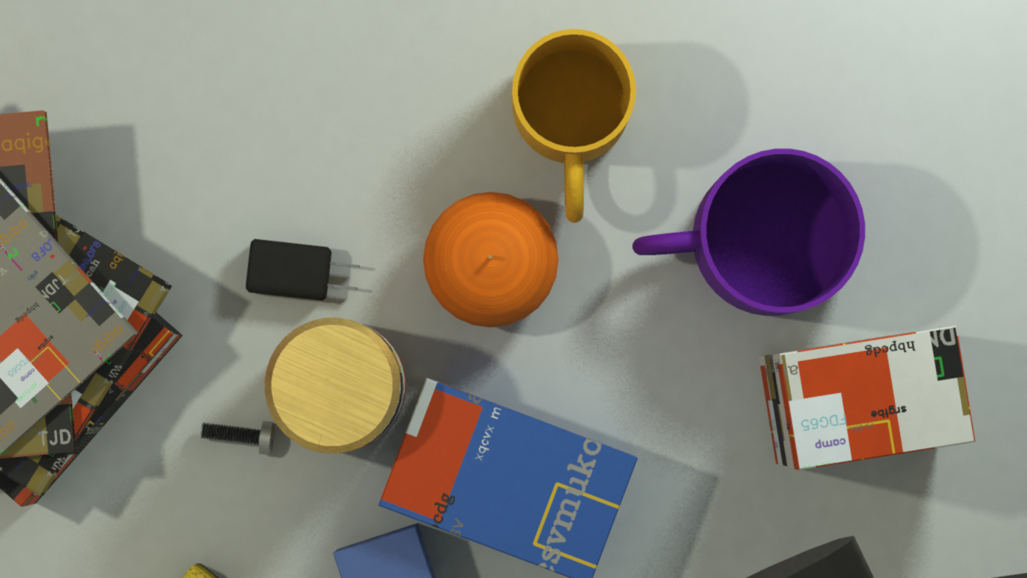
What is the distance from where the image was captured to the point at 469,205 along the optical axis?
190.6cm

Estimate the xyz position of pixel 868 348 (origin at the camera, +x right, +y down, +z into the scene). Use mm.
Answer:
(188, 31, 1804)

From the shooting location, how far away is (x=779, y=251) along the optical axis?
77.04 inches

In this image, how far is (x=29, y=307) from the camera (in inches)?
73.22

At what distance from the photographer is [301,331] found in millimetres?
1850

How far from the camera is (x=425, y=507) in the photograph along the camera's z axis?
188.8cm

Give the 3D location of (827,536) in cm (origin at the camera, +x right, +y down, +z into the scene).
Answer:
(18.1, 14.2, 195.6)

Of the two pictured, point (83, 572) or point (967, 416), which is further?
point (83, 572)

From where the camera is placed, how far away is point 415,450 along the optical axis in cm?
188.9

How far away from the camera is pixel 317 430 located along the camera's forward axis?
1848 mm

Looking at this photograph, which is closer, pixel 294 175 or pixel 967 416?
pixel 967 416

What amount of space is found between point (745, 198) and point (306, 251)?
0.254 m

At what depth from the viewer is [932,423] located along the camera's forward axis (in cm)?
180.3

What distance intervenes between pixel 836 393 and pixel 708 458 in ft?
0.559

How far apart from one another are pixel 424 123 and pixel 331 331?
17.1 cm

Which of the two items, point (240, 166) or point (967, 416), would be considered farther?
point (240, 166)

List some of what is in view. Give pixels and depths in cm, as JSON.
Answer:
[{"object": "mug", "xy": [573, 103], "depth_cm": 195.9}]

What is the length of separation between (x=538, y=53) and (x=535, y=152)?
0.250 ft
